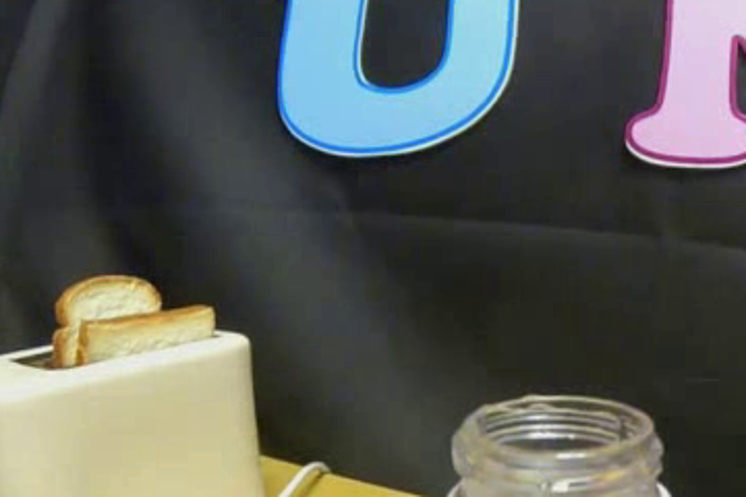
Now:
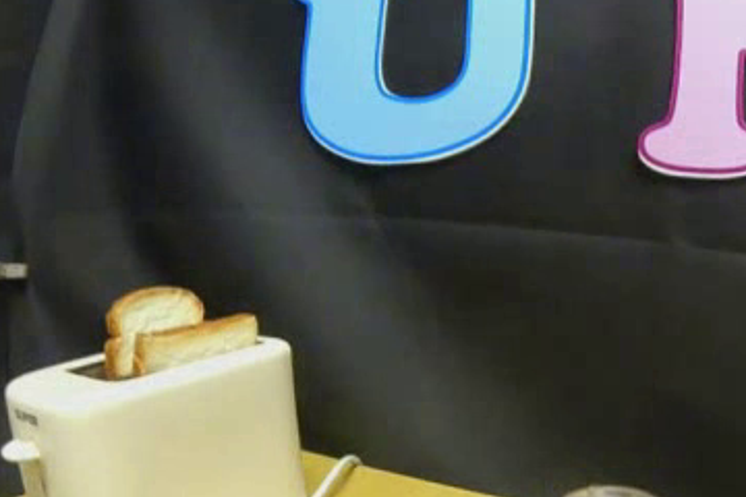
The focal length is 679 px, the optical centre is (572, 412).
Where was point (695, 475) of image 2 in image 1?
[685, 486]
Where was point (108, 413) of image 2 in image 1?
[45, 401]
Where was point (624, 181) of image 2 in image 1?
[612, 172]
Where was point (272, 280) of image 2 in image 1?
[244, 277]
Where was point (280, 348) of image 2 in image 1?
[238, 343]
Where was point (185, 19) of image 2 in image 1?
[167, 13]
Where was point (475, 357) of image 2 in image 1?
[451, 358]
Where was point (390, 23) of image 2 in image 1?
[371, 13]
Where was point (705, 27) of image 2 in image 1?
[697, 13]
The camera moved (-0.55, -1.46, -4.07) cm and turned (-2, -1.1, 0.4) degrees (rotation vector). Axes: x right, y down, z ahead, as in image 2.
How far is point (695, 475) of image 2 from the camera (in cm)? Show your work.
In image 1: (685, 486)
Lens distortion: too large to triangulate
Estimated depth ≈ 59.9 cm
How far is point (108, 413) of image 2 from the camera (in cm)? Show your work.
In image 1: (45, 401)
Lens distortion: too large to triangulate
Estimated depth ≈ 32.5 cm
